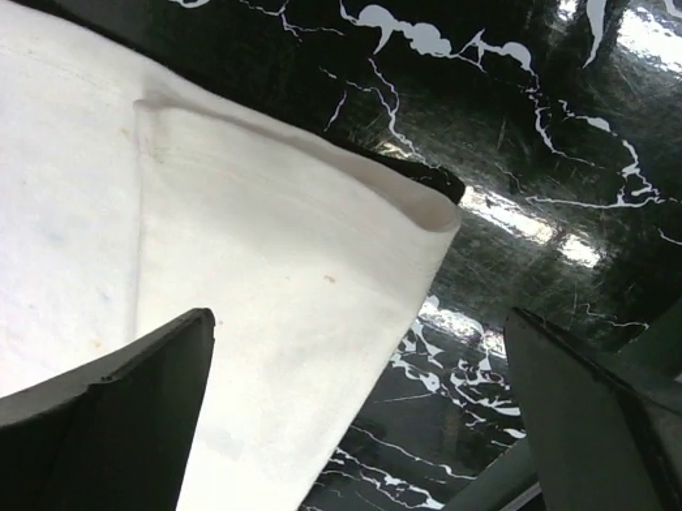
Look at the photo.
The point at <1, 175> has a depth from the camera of 0.23m.
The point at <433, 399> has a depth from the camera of 0.24m.
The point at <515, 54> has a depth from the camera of 0.14m.
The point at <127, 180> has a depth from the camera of 0.21m.
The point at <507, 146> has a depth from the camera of 0.16m.
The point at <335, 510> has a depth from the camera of 0.32m.
